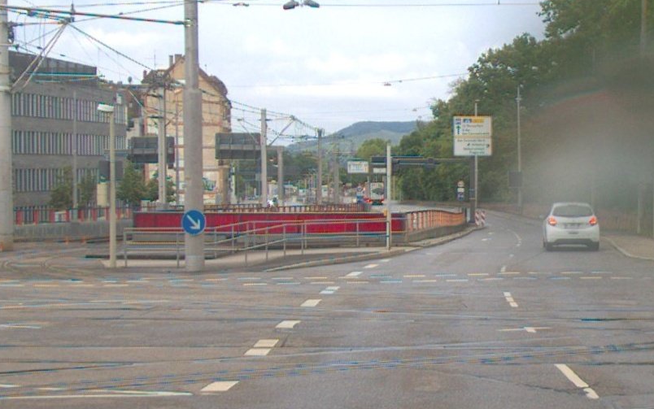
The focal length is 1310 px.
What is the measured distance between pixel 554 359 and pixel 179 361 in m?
4.08

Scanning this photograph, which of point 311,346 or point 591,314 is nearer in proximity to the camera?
point 311,346

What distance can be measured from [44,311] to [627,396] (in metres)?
11.7

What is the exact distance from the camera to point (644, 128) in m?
54.7

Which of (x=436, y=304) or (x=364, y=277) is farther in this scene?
(x=364, y=277)

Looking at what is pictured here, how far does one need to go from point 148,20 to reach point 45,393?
21.5 metres

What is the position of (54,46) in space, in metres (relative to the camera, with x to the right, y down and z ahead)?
(-9.46, -5.30, 48.16)

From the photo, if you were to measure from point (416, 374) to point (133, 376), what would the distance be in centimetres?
278

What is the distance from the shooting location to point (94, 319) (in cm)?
1915

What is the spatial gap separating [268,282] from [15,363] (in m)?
13.2

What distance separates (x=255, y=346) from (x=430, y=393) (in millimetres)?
4683

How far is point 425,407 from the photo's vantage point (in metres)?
10.5

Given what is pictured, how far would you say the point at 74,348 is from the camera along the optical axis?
51.5 ft

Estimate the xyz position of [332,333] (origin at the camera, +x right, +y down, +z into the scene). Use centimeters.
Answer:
(8, 159, 1710)

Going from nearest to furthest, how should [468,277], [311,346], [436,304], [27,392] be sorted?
[27,392] < [311,346] < [436,304] < [468,277]

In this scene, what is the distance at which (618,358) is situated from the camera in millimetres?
14400

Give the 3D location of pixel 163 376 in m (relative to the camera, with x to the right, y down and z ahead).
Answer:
(-1.59, 1.61, 13.26)

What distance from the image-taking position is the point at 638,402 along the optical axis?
10.8 metres

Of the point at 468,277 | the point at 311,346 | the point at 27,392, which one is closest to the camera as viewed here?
the point at 27,392

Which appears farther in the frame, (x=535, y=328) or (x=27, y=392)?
(x=535, y=328)

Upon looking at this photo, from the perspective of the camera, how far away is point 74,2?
31.3m

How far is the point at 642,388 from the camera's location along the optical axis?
11.5 metres

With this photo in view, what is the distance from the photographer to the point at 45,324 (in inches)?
724
